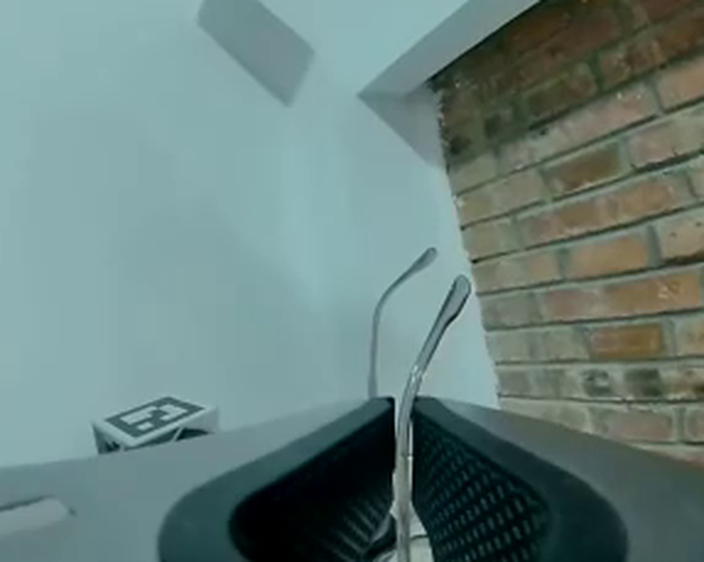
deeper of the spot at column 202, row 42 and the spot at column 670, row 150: the spot at column 202, row 42
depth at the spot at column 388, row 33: 46.3 cm
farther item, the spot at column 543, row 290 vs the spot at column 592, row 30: the spot at column 543, row 290
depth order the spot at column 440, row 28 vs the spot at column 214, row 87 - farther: the spot at column 214, row 87
